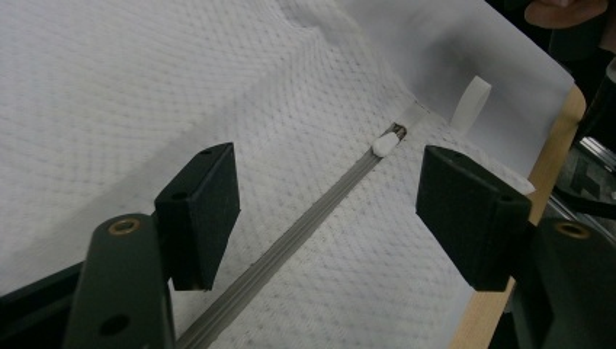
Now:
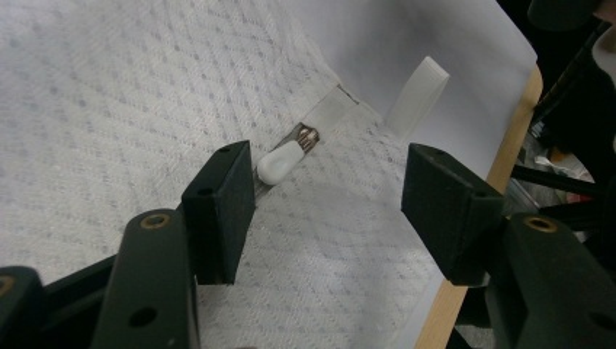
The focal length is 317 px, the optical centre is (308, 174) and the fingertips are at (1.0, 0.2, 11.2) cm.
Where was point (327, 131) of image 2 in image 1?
[411, 128]
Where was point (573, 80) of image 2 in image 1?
[608, 94]
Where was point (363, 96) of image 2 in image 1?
[433, 108]
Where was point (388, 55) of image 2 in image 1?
[448, 81]
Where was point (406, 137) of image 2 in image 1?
[465, 133]
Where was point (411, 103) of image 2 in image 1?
[469, 109]
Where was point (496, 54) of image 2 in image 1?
[534, 81]
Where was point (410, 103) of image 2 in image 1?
[468, 109]
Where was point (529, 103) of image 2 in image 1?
[572, 119]
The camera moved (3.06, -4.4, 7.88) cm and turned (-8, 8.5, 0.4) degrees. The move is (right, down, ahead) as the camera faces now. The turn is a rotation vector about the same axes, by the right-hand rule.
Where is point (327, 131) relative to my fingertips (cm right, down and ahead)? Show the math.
Same point in image 1: (411, 128)
Lens distortion: small
Corrected for the turn = (411, 128) rotated by (8, -8.5, -0.4) degrees = (363, 83)
Shift in y = 83 - 131 = -48 px
Pixels from centre = 83 - 174 = -91 px
Depth = (focal length * move down - pixels from centre * move ahead) / shift = (317 * (-4.4) - (-91) * 7.88) / (-48) = (-1394.8 - (-717.08)) / (-48) = -677.72 / (-48) = 14.1 cm
Right of the camera = (x - centre x) * depth / focal length = (327 - 308) * 14.1 / 317 = 0.8 cm
Down from the camera = (y - centre y) * depth / focal length = (131 - 174) * 14.1 / 317 = -1.9 cm
Offset = (right, down, depth) - fingertips = (0.8, -1.9, 14.1) - (1.0, 0.2, 11.2) = (-0.2, -2.1, 2.9) cm
Between the fingers? no
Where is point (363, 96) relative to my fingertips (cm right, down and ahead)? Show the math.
Same point in image 1: (433, 108)
Lens distortion: small
Corrected for the turn = (433, 108) rotated by (8, -8.5, -0.4) degrees = (384, 64)
Shift in y = 64 - 96 = -32 px
Pixels from centre = 64 - 174 = -110 px
Depth = (focal length * move down - pixels from centre * move ahead) / shift = (317 * (-4.4) - (-110) * 7.88) / (-32) = (-1394.8 - (-866.8)) / (-32) = -528 / (-32) = 16.5 cm
Right of the camera = (x - centre x) * depth / focal length = (363 - 308) * 16.5 / 317 = 2.9 cm
Down from the camera = (y - centre y) * depth / focal length = (96 - 174) * 16.5 / 317 = -4.1 cm
Offset = (right, down, depth) - fingertips = (2.9, -4.1, 16.5) - (1.0, 0.2, 11.2) = (1.9, -4.3, 5.3) cm
Between the fingers? no
